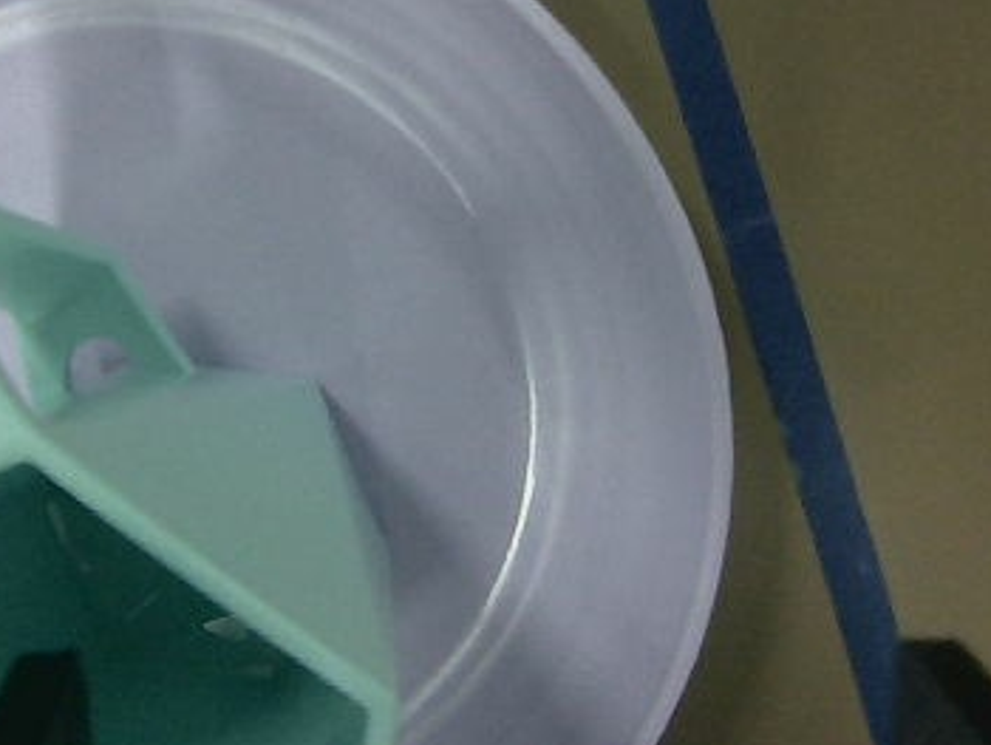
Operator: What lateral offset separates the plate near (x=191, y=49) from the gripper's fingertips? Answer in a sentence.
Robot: The lateral shift required before the jaws line up with the plate is 4.9 centimetres left.
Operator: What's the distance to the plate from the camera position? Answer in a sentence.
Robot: The distance from the camera to the plate is 25.0 centimetres.
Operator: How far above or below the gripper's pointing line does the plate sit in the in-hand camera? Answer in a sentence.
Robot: In the gripper frame, the plate's up/down displacement from the approach line is 7.6 centimetres up.
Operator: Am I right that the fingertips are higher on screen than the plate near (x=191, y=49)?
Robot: No.
